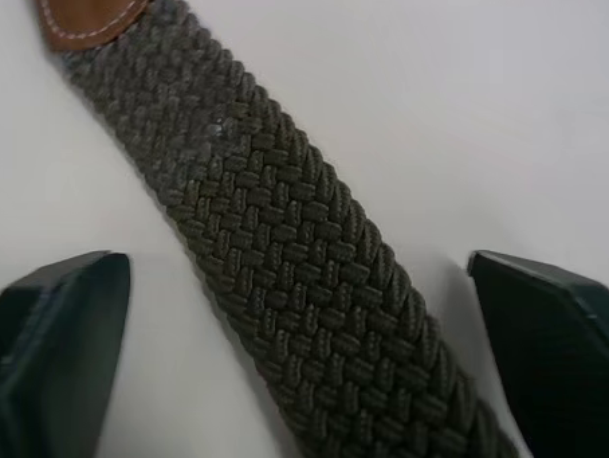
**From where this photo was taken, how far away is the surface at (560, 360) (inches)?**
The camera is 2.8 in from the surface at (560, 360).

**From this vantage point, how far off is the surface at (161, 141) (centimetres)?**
Its depth is about 10.4 cm.

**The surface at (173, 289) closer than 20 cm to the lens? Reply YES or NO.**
YES

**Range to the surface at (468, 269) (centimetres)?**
Maybe 9.1 cm.

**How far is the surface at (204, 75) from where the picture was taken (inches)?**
Around 4.3 in.

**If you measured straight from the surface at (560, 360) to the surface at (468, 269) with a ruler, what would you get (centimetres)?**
2.4 cm or so.

